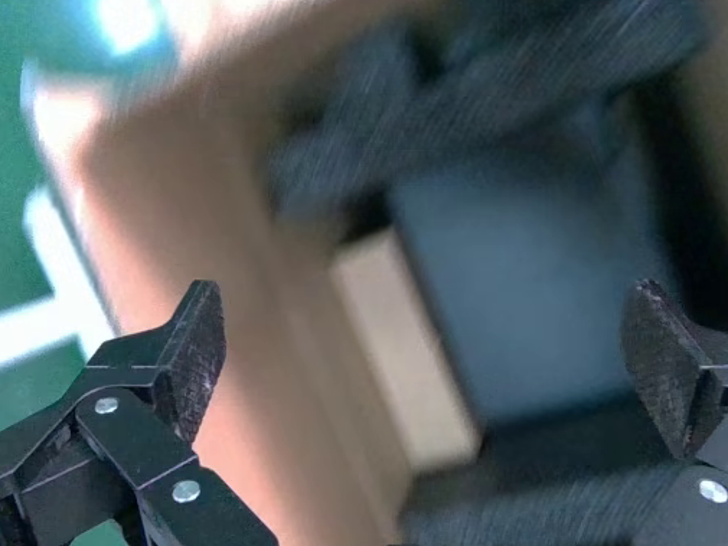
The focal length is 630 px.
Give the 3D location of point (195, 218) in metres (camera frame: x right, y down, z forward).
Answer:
(-0.092, -0.030, 0.345)

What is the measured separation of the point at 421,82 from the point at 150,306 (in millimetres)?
186

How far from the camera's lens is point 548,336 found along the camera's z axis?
1.588 ft

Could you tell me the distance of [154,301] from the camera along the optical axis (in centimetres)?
30.0

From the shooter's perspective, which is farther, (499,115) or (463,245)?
(463,245)

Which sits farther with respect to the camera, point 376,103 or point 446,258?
point 446,258

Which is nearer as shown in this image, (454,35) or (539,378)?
(454,35)

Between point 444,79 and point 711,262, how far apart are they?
26.0 cm

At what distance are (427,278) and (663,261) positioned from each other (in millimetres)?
177

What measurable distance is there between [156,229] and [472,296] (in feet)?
0.864

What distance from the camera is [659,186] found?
44.7 centimetres

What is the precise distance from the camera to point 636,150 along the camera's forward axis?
0.445 m

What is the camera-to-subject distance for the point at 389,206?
1.644ft

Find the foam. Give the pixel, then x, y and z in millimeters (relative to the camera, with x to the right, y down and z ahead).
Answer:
(480, 98), at (62, -93, 332)

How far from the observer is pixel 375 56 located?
1.132ft

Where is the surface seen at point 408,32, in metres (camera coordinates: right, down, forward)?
(0.025, -0.134, 0.346)

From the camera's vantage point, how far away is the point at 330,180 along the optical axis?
1.209 ft

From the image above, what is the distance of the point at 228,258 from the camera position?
0.364 meters
